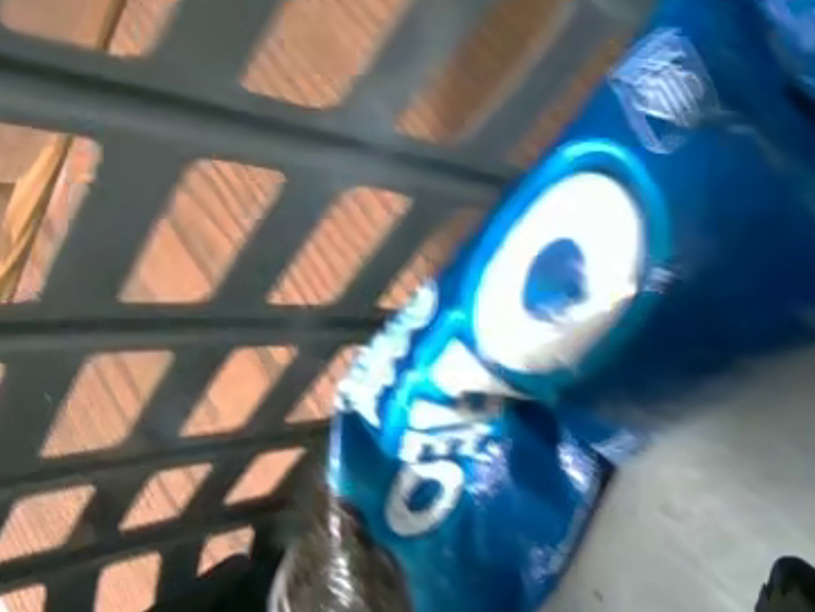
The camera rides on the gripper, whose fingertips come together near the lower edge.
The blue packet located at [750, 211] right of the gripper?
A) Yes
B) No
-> A
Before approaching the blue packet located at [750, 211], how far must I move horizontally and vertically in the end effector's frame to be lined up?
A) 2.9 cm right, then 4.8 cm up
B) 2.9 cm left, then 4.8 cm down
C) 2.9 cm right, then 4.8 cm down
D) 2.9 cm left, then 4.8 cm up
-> A
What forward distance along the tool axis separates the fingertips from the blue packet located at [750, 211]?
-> 1.2 cm
